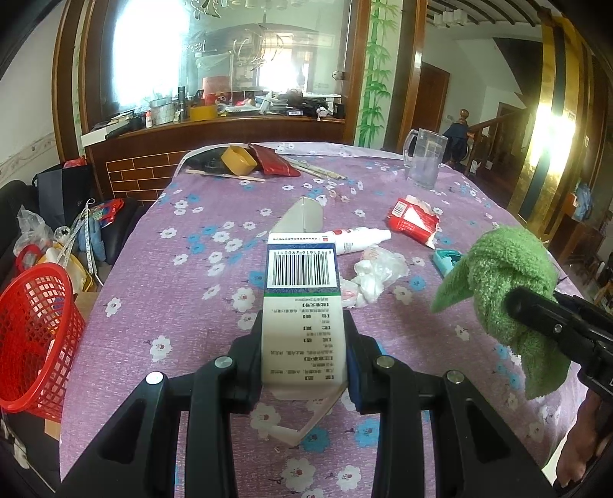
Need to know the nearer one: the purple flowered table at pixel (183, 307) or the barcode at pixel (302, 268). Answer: The barcode.
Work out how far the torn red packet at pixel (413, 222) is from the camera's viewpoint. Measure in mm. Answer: 355 mm.
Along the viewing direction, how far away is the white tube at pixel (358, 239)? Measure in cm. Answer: 29 cm.
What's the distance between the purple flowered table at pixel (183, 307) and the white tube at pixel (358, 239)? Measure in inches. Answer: 8 in.
